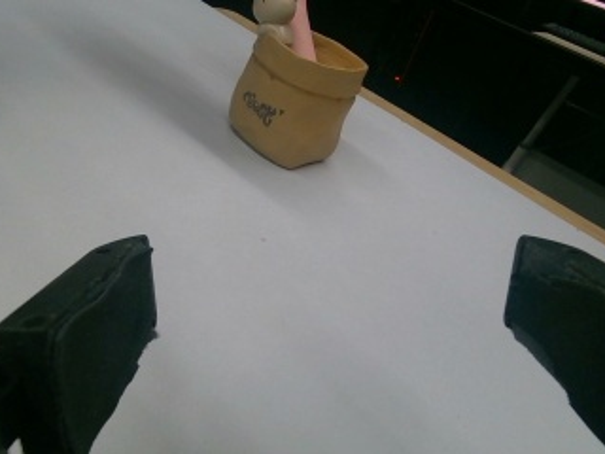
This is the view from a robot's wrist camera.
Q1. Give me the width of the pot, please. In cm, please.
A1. About 7.8 cm

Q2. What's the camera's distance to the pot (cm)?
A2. About 26.0 cm

